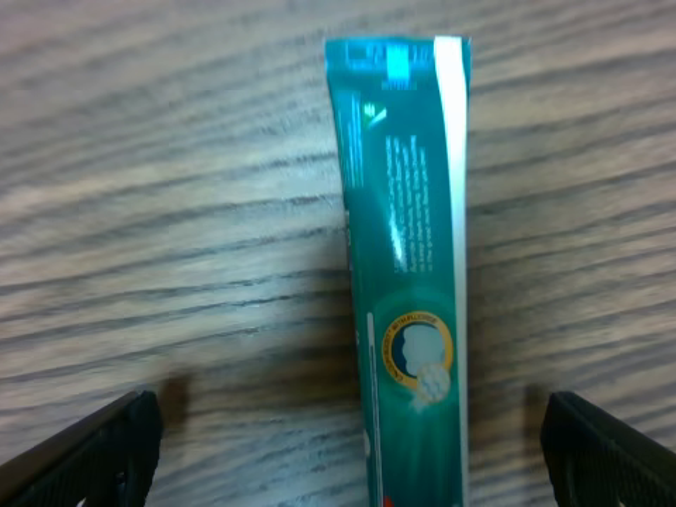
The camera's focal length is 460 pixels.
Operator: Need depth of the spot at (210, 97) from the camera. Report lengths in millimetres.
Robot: 110 mm
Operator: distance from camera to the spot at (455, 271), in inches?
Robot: 3.7 in
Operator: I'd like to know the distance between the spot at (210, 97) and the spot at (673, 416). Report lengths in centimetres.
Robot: 13.6 cm
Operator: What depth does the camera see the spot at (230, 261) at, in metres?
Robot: 0.111 m
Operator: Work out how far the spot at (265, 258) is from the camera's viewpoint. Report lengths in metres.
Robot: 0.111 m
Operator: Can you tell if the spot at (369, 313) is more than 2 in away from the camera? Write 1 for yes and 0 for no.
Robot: 1
